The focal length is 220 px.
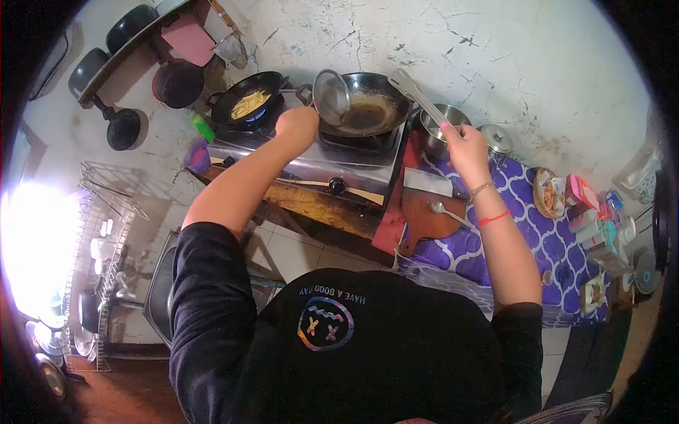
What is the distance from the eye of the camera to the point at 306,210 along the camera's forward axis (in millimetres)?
670

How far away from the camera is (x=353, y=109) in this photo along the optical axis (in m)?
0.598

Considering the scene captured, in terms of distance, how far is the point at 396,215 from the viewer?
2.012ft

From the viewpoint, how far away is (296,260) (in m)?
1.481

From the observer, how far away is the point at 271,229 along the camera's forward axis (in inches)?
63.53

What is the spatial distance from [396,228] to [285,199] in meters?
0.365

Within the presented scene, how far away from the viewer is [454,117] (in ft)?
1.862

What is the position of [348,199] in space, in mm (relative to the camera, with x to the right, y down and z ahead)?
(28, -65, 659)

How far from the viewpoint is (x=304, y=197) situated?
688mm

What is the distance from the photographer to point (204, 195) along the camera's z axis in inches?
9.70

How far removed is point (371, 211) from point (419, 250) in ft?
0.586

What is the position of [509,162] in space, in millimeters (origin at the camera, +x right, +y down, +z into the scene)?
(657, -223, 623)

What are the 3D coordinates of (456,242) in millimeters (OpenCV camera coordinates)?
(339, 65, 564)

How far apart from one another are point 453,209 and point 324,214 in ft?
1.281

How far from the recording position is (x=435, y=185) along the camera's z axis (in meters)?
0.609
